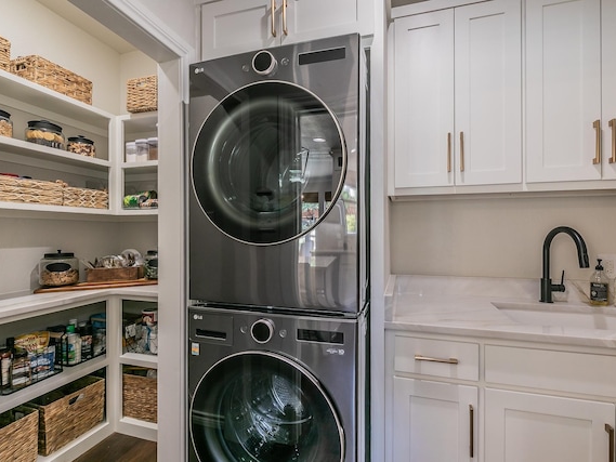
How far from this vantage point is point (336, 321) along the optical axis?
44.8 inches

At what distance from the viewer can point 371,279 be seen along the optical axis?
1312mm

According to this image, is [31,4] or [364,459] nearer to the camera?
[364,459]

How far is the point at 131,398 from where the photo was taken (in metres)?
2.16

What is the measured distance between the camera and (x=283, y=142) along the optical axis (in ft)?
3.92

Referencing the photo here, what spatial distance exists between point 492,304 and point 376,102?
1128 mm

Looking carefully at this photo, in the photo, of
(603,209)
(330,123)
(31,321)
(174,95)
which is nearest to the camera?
(330,123)

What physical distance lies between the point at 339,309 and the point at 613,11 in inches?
67.6

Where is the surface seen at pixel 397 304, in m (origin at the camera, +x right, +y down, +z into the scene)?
(0.44, 0.36, 1.65)

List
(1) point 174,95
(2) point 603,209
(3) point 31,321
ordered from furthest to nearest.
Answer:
(3) point 31,321 → (2) point 603,209 → (1) point 174,95

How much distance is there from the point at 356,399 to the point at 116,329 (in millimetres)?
1702

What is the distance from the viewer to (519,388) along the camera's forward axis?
1230 mm

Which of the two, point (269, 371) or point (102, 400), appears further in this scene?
point (102, 400)

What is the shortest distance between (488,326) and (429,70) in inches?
48.0

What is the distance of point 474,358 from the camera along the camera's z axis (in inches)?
50.2

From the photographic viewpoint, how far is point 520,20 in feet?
5.09

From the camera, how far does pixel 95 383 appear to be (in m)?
2.08

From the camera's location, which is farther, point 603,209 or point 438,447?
point 603,209

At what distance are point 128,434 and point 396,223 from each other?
83.4 inches

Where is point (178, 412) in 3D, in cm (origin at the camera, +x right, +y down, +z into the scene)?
(-53, 74, 139)

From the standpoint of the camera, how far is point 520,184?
5.18 feet

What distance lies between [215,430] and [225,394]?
144 mm

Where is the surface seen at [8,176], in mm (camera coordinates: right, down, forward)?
(-1493, -270, 1698)
